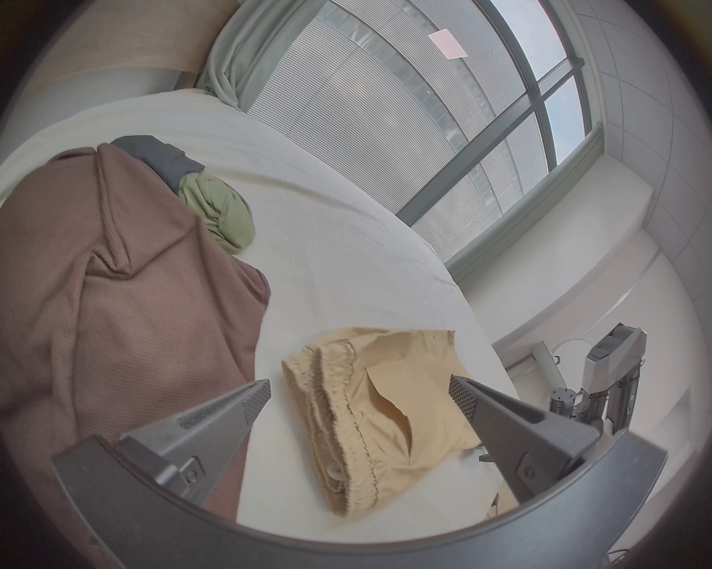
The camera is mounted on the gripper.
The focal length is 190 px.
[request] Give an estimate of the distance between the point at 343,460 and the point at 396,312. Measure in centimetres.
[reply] Straight-line distance, the point at 343,460 to the point at 396,312: 32 centimetres.
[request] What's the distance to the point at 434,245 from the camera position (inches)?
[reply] The z-distance from the camera to the point at 434,245 is 67 inches.
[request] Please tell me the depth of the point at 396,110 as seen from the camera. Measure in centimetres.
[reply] Along the camera's viewing axis, the point at 396,110 is 91 centimetres out.
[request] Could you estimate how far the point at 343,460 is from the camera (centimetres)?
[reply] The depth of the point at 343,460 is 11 centimetres.
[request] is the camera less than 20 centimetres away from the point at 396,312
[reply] No
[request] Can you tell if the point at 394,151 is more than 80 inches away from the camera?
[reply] No
